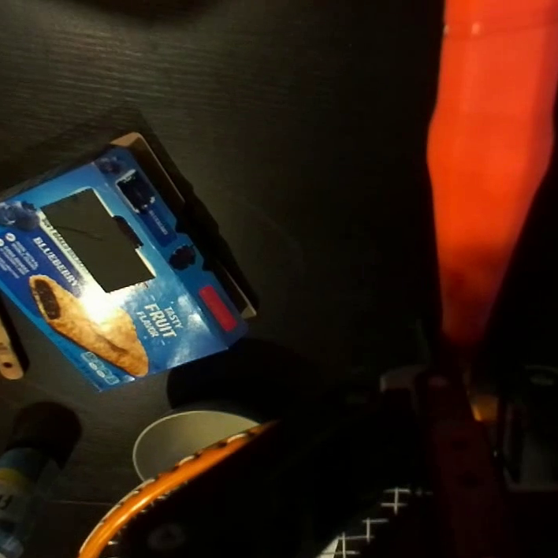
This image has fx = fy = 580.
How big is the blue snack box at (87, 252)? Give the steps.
Physical size ≈ 19.9 cm
Edges: (41, 179), (162, 370)
Apparent size = √((162 - 41)² + (370 - 179)²) = 226 px
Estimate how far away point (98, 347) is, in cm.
52.6
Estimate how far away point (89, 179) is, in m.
0.431
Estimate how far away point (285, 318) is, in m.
0.567
